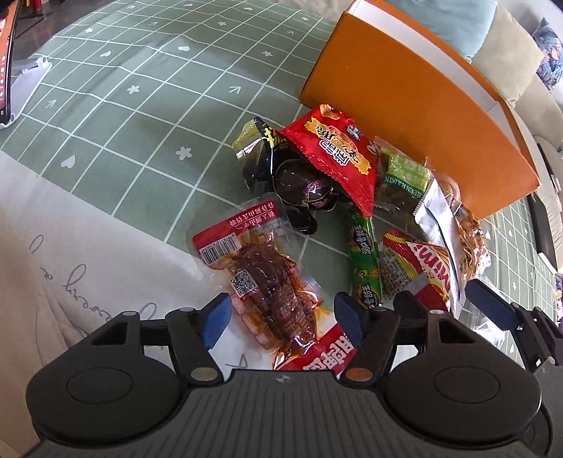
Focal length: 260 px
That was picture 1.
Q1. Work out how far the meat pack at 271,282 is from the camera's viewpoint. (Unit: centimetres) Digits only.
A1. 16.8

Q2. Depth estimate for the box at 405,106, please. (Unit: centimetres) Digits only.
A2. 20.7

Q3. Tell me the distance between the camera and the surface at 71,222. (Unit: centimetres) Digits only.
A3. 15.0

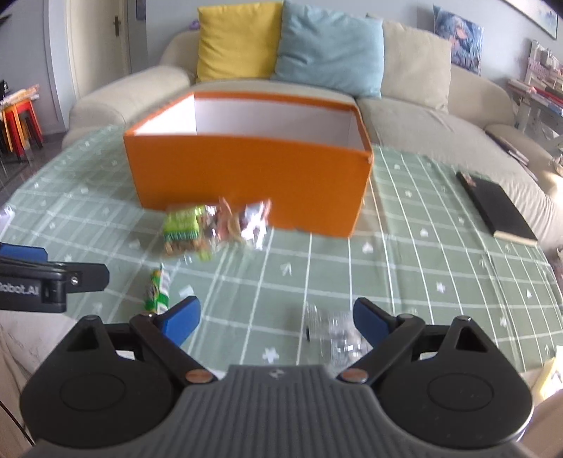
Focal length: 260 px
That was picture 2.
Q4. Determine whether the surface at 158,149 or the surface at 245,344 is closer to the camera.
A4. surface at 245,344

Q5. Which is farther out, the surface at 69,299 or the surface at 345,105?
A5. surface at 345,105

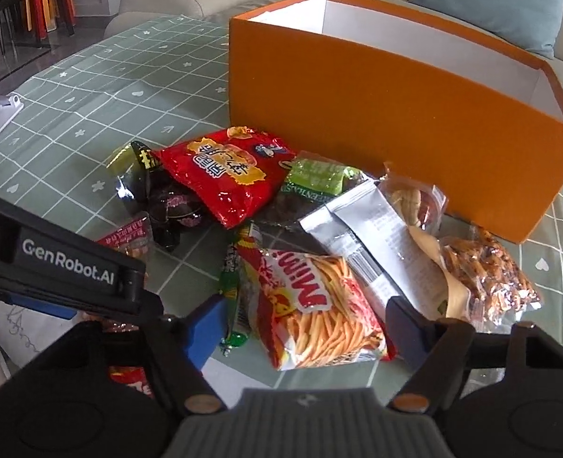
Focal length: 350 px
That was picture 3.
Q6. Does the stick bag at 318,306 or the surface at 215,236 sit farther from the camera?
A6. surface at 215,236

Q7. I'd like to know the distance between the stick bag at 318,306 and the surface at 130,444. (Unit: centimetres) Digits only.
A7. 12.0

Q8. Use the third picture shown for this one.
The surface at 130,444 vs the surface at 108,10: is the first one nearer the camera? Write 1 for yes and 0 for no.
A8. 1

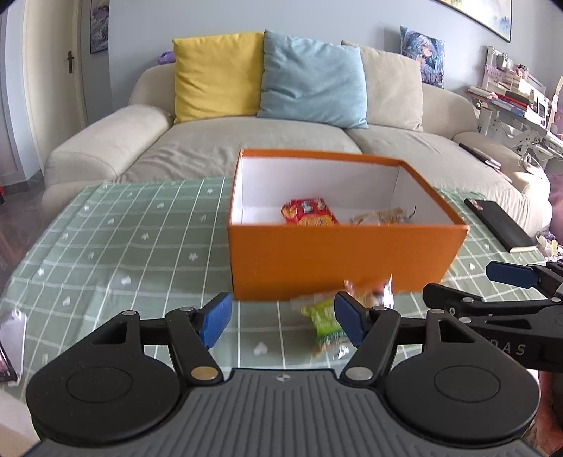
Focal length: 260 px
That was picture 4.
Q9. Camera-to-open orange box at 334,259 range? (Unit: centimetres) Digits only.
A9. 27.9

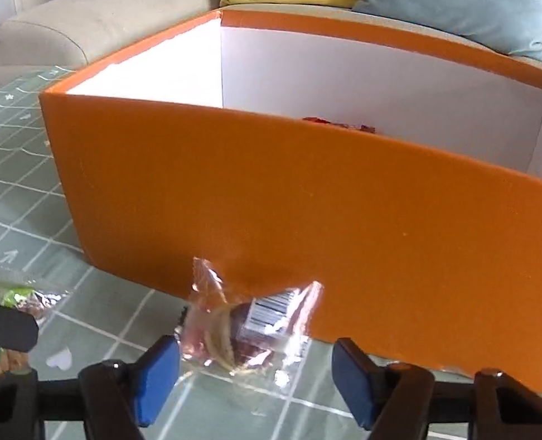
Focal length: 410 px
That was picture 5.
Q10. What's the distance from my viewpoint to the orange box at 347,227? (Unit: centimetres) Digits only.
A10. 16.1

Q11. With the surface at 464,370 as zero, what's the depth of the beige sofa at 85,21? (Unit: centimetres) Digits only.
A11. 51.4

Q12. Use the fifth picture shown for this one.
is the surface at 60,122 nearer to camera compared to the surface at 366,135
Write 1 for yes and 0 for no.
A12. 0

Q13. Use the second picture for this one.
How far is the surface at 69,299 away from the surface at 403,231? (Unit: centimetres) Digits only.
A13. 43.7

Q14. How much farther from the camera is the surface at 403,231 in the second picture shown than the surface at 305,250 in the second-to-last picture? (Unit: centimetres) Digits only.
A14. 7.1

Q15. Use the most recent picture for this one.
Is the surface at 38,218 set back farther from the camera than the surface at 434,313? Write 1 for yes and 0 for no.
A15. 1

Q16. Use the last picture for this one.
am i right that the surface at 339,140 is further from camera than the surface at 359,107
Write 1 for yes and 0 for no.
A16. 0

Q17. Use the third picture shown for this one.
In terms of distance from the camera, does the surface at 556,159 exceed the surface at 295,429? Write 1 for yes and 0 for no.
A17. 1

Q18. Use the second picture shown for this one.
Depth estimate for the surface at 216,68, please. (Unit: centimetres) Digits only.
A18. 96.3

